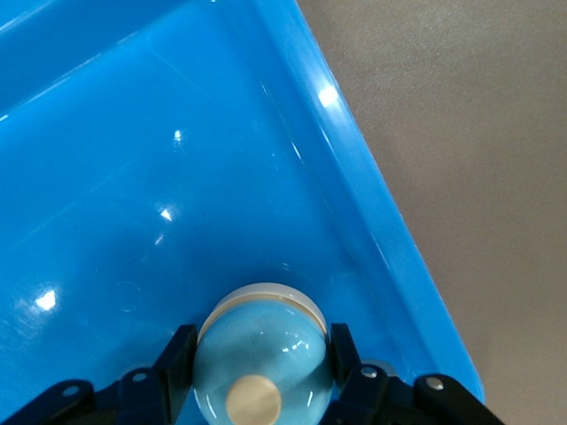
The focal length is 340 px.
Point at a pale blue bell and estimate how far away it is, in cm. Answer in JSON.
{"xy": [261, 354], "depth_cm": 12.9}
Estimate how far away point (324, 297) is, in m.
0.172
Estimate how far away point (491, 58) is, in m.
0.158
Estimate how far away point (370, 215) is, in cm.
13.7
